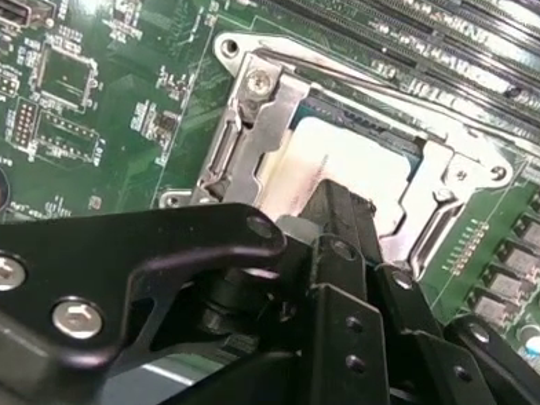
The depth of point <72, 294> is 3 in.
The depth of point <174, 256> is 4 in.
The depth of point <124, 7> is 7 in.
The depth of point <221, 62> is 7 in.
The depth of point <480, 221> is 7 in.
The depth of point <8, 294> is 3 in.
